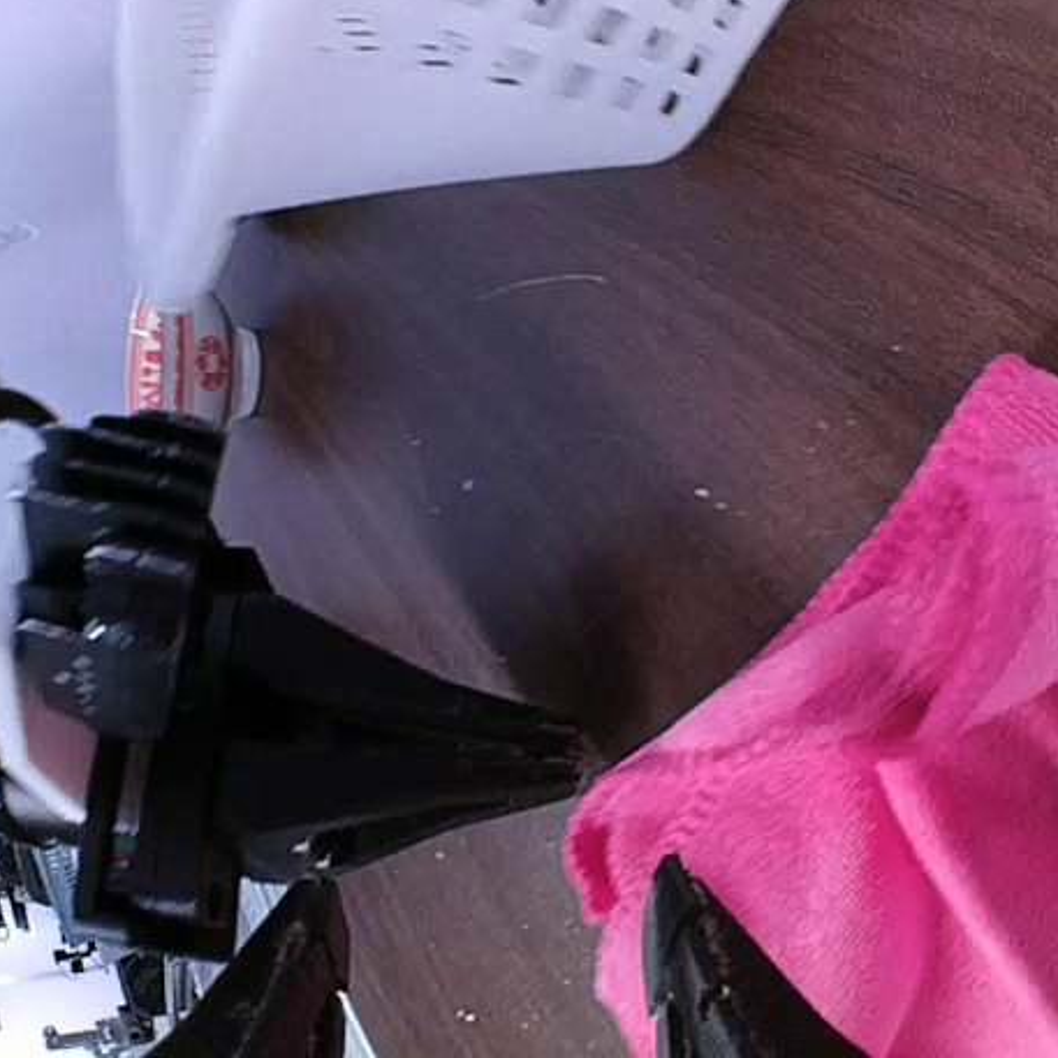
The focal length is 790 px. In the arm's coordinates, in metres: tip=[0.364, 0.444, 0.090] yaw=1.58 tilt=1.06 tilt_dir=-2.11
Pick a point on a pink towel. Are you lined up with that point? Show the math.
Pink towel: pixel (943, 802)
Going straight down, the gripper lands at: (735, 831)
Error right in the picture: about 0.034 m
Error up in the picture: about 0.010 m
Picture right, in the arm's axes = (cos(yaw), sin(yaw)) = (cos(1.58), sin(1.58)) = (-0.009, 1.000)
Picture up, in the arm's axes = (-sin(yaw), cos(yaw)) = (-1.000, -0.009)
Move = error right * picture right + error up * picture up = 0.034 * (-0.009, 1.000) + 0.010 * (-1.000, -0.009) = (-0.010, 0.034) m
New position = tip + move = (0.364, 0.444) + (-0.010, 0.034) = (0.354, 0.478) m
Distance to move = sqrt((-0.010)^2 + 0.034^2) = 0.035 m
Lined up (within 0.02 m)? 0.035 >= 0.02, so no
